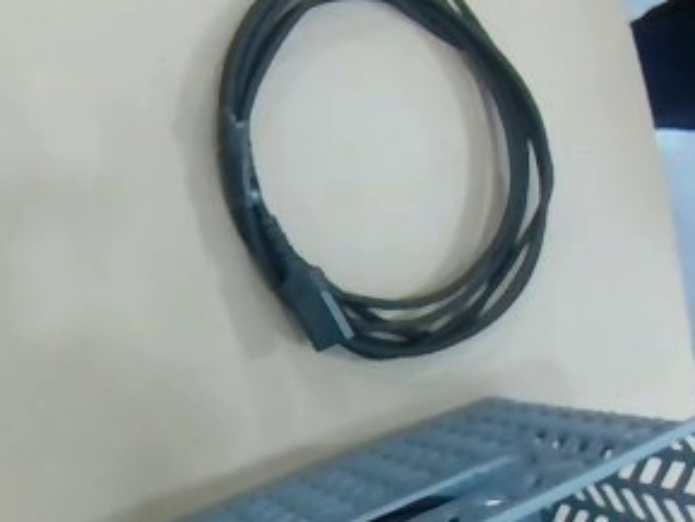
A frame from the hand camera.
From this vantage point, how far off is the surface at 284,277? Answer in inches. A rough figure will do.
13 inches
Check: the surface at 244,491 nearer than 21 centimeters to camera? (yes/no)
No
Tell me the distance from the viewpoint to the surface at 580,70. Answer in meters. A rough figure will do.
0.42 meters
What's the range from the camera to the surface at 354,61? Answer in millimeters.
367 millimeters
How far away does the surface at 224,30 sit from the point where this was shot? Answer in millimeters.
341 millimeters
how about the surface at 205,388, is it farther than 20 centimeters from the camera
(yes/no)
Yes
